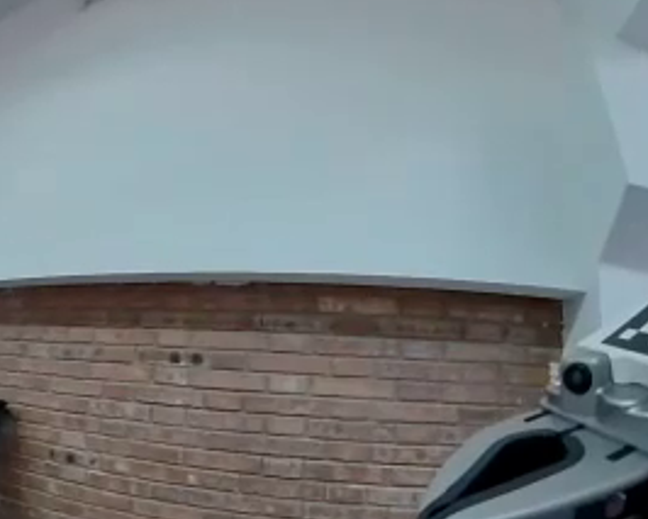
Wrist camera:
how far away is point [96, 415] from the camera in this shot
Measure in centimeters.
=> 100.3
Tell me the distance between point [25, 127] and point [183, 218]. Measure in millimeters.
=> 933
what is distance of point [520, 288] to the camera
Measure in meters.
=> 0.881
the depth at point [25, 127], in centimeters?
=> 125.8
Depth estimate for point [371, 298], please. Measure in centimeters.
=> 102.8
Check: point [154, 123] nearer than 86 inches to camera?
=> Yep.
